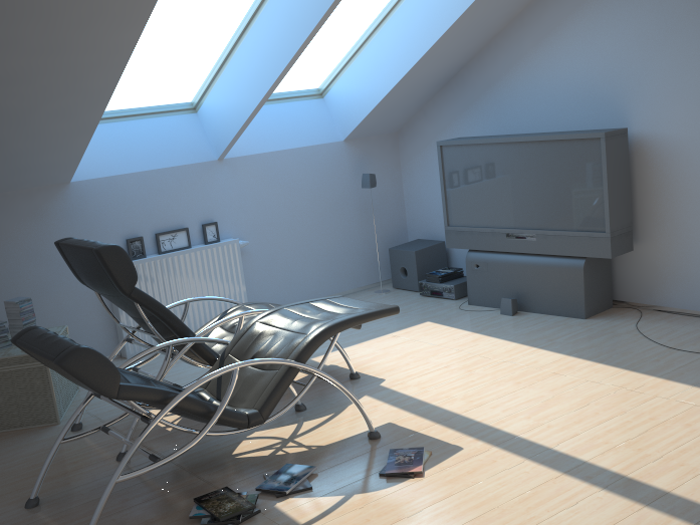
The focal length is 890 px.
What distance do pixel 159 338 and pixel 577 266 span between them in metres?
3.36

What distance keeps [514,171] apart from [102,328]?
3.63 m

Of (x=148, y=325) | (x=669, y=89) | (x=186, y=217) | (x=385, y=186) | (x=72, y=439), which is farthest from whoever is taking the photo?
(x=385, y=186)

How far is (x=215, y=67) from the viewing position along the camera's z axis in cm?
755

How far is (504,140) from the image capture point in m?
7.26

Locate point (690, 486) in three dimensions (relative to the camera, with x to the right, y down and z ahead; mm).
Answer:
(1563, 1028, 4037)

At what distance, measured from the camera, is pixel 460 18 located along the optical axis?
716 cm

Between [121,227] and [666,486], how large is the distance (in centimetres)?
492

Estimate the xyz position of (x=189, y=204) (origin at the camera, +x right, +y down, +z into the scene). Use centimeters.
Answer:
(-139, -50, 776)

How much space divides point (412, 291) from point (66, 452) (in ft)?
13.4

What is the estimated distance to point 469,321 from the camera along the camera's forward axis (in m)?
7.31

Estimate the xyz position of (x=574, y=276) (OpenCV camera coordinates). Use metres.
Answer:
(1.77, 0.11, 6.98)

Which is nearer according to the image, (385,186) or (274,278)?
(274,278)

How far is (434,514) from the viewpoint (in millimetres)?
4061

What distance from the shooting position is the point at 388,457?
4.70 metres

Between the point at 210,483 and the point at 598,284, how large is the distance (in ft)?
12.2

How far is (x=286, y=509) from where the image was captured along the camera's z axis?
429 cm

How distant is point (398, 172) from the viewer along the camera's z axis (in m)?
9.13

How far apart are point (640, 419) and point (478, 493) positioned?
47.7 inches

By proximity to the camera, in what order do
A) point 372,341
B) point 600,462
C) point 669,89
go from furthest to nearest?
point 372,341
point 669,89
point 600,462

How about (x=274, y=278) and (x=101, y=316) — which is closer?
(x=101, y=316)

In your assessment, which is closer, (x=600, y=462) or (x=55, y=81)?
(x=600, y=462)

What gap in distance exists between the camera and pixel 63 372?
419 centimetres
